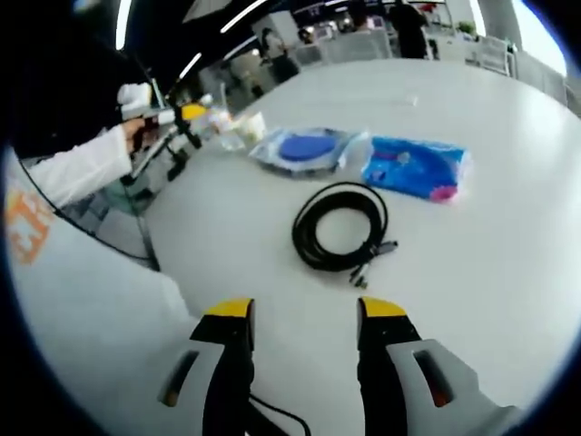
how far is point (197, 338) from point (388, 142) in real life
272 millimeters
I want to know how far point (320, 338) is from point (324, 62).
1306 millimeters
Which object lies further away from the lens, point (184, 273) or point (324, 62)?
Point (324, 62)
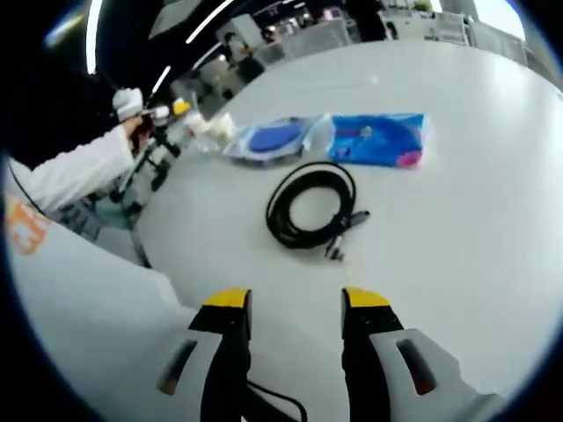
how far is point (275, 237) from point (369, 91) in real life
343 millimeters
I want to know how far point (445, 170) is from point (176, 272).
427 millimeters
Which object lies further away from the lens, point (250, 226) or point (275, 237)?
Point (250, 226)
